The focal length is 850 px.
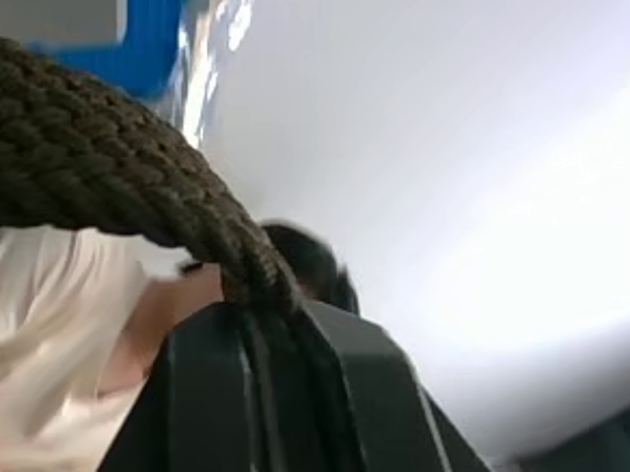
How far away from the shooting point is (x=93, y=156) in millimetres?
78

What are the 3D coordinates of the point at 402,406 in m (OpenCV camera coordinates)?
(0.007, 0.014, 0.068)

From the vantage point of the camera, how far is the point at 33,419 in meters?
0.980

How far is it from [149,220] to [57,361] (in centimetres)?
95.5

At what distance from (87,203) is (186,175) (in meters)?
0.011

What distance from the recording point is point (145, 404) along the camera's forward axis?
7.5 centimetres

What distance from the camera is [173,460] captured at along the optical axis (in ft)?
0.209

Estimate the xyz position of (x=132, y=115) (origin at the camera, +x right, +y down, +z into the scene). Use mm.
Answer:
(-19, -12, 86)

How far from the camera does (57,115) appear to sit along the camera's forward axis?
0.079 metres

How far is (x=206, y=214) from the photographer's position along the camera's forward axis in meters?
0.083

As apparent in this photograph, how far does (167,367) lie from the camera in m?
0.075

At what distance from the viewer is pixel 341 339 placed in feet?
0.254

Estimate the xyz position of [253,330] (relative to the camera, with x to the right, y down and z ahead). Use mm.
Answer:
(-6, 9, 81)

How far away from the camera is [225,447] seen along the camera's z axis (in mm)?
65
